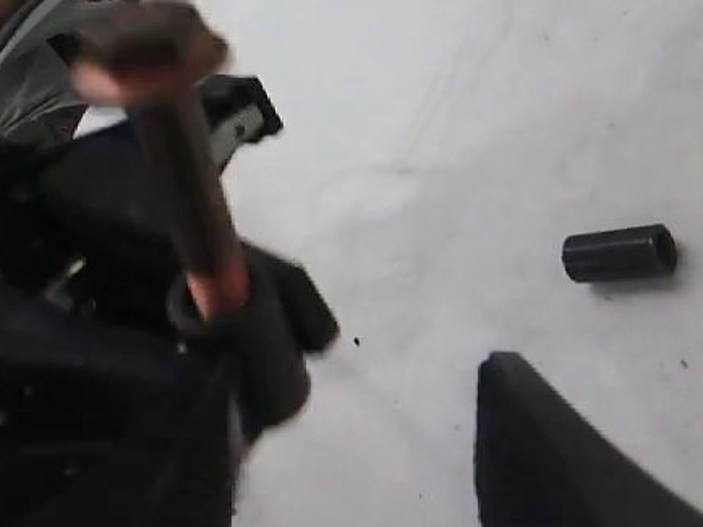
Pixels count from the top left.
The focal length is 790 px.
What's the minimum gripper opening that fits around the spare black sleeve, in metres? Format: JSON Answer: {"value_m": 0.02}
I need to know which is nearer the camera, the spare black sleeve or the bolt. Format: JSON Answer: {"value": "bolt"}
